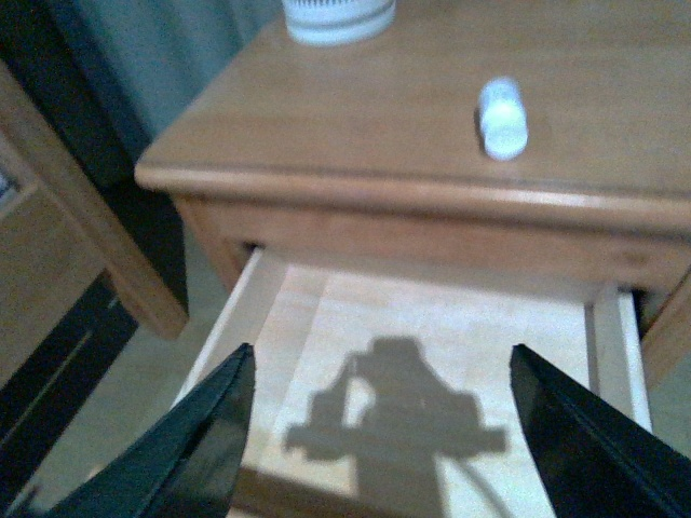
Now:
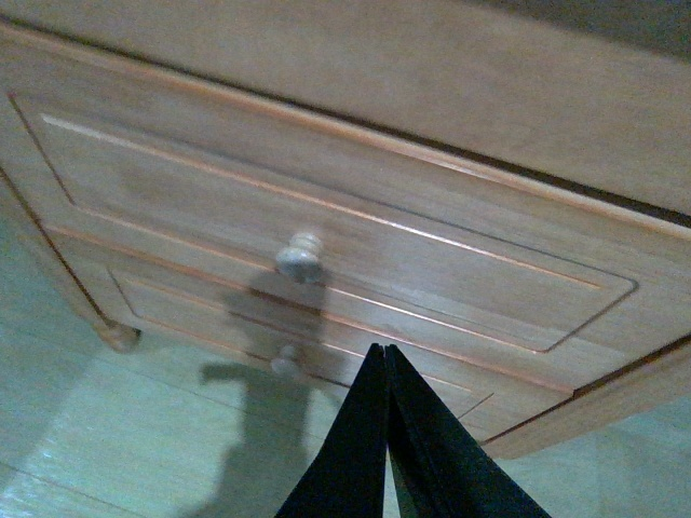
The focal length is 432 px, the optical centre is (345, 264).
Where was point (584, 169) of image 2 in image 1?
[547, 269]
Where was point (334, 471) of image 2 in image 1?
on the gripper
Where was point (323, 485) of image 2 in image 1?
on the gripper
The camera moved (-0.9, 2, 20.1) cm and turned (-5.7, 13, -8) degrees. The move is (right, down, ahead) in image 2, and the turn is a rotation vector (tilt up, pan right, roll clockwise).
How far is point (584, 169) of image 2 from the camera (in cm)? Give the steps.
In image 1: (547, 269)
Lens distortion: small
With the camera's turn undone = (547, 269) rotated by (5.7, -13, 8) degrees = (438, 247)
Parallax in x = 438 - 584 = -146 px
Pixels from centre = 438 - 345 = 93 px
Depth = (focal length * move right - pixels from centre * move ahead) / parallax = (432 * (-0.9) - 93 * 20.1) / (-146) = (-388.8 - 1869.3) / (-146) = -2258.1 / (-146) = 15.5 cm
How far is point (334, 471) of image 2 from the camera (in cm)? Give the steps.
In image 1: it moves with the camera, so can't triangulate
Estimated depth: about 6.2 cm
